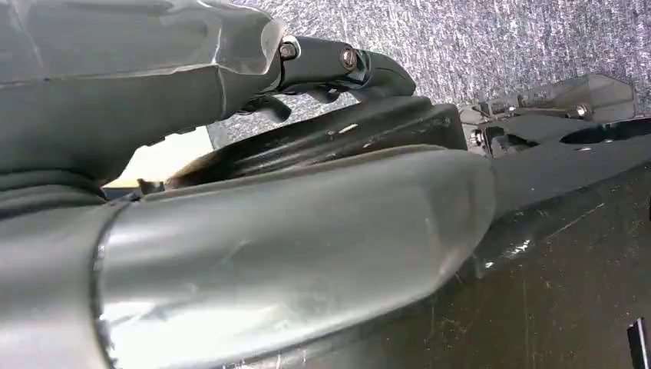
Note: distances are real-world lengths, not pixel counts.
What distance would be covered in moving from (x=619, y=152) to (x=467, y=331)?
118mm

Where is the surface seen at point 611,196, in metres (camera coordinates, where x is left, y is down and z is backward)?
(-0.097, 0.003, -0.111)

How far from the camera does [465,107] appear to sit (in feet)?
2.009

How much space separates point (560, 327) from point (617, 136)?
5.99 inches

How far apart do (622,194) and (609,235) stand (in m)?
0.016

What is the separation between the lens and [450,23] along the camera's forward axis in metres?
0.590

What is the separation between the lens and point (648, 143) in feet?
0.476

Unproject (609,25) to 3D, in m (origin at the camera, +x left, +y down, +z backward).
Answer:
(-0.400, -0.225, -0.463)

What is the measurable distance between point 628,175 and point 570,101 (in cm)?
48.1

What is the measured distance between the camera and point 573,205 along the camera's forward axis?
0.106 m

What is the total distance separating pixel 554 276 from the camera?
10.0cm

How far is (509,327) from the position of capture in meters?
0.093

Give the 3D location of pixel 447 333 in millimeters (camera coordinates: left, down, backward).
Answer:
(-32, 38, -86)

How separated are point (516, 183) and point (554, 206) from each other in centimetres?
2.8

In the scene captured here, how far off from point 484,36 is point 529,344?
0.594 metres

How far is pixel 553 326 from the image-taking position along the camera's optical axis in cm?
10.1

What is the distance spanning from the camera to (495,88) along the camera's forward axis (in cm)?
57.6

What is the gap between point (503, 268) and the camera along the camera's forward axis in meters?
0.092

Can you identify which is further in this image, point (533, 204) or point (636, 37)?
point (636, 37)

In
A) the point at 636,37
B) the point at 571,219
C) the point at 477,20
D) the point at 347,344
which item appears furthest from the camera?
the point at 477,20

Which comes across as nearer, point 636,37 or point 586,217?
point 586,217

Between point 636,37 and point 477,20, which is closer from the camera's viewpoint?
point 636,37

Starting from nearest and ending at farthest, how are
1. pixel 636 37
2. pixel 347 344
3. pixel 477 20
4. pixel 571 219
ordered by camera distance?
pixel 347 344
pixel 571 219
pixel 636 37
pixel 477 20
